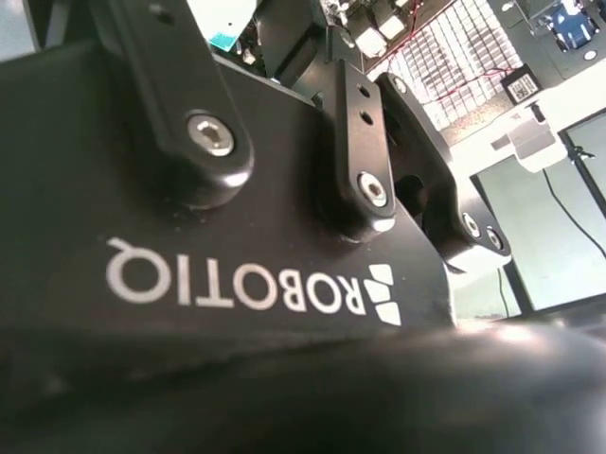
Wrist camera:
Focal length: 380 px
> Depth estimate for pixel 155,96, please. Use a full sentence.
The photo places pixel 155,96 at a depth of 0.061 m.
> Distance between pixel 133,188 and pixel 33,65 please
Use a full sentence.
Measured in 3D, the distance from pixel 133,188 to pixel 33,65 is 0.027 m.
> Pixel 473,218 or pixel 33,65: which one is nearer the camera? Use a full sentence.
In the comparison between pixel 473,218 and pixel 33,65, the closer to the camera is pixel 33,65.
